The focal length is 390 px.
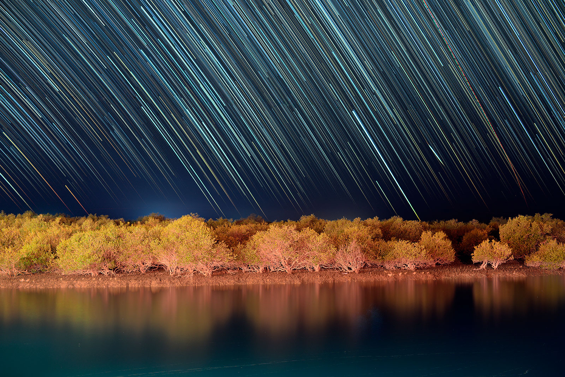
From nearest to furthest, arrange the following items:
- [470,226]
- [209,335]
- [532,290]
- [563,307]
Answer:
[209,335]
[563,307]
[532,290]
[470,226]

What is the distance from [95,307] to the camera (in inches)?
838

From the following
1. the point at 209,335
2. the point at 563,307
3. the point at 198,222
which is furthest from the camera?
the point at 198,222

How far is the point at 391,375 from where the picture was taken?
478 inches

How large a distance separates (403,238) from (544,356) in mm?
32042

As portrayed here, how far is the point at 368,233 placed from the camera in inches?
1490

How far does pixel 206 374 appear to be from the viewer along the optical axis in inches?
484

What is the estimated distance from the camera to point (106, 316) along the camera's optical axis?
63.4 ft

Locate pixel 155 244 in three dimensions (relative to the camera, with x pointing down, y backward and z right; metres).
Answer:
(4.50, -31.27, -10.18)

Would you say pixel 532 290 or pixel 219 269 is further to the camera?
pixel 219 269

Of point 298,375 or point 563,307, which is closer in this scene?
point 298,375

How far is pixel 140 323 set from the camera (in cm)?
1827

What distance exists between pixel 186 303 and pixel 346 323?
31.1 ft

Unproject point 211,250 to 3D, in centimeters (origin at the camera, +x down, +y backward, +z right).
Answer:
(485, -3045, -554)

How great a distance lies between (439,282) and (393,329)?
14.6m

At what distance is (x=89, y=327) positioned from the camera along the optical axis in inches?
695

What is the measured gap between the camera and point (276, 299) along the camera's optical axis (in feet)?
78.5

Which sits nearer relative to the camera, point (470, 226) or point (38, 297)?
point (38, 297)

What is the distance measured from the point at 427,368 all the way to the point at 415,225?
37336mm

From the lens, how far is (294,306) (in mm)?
21953

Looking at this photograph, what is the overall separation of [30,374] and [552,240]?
4370 cm

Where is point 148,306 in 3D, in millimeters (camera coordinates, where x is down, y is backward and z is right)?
(6595, -21781, -7485)

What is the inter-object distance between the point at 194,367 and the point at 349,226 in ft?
103
